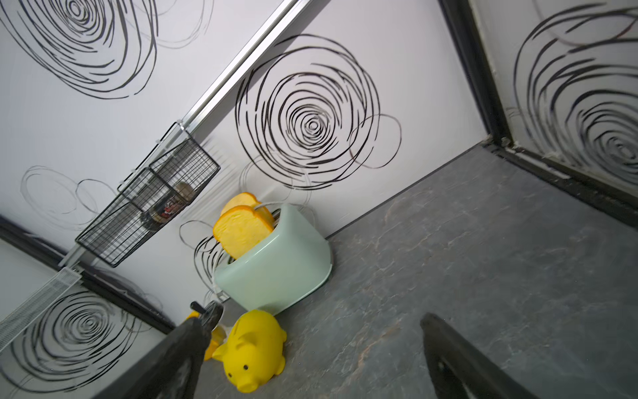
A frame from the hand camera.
Q: What's the distance to the spot at pixel (358, 43) from the camera position? Answer in mm. Digits only.
A: 426
Q: Distance from camera to the spot at pixel (251, 347): does it exceed 800mm? Write 1 for yes and 0 for no.
A: 0
Q: Give an estimate of the distance between the spot at pixel (66, 89) and the spot at pixel (135, 39). Answer in mm. Digits only.
A: 212
Q: What's the depth of the spot at pixel (379, 121) in this frame? Answer in mm. Digits only.
A: 490
Q: the depth at the spot at pixel (431, 330)? Answer in mm. Digits only.
A: 89
